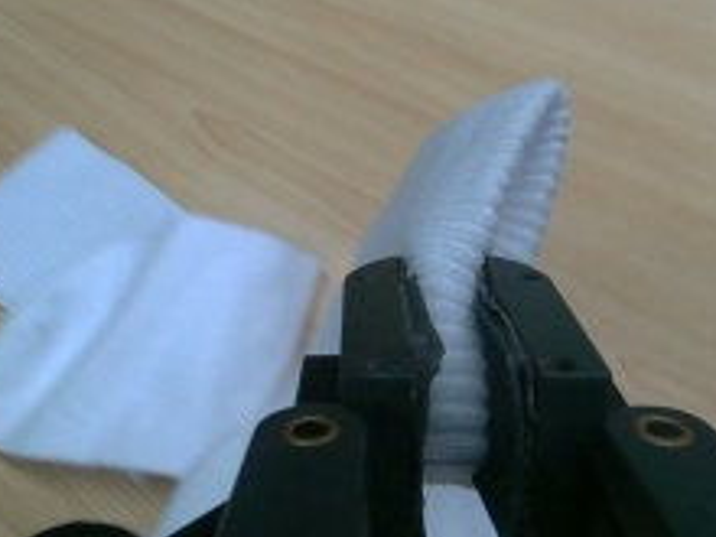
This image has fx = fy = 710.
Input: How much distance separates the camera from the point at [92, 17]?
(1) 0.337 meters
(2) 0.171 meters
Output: (1)
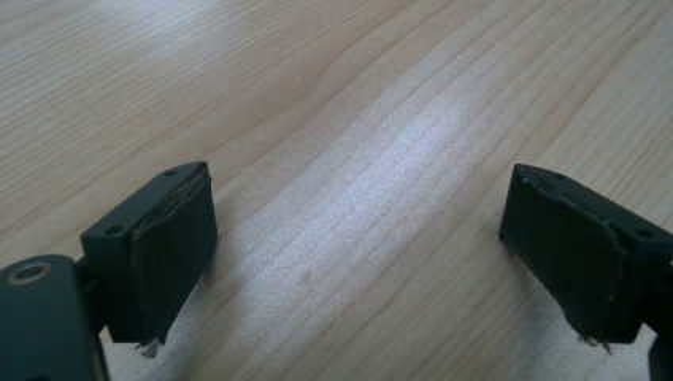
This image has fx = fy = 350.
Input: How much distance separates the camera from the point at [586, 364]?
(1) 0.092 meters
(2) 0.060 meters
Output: (1)
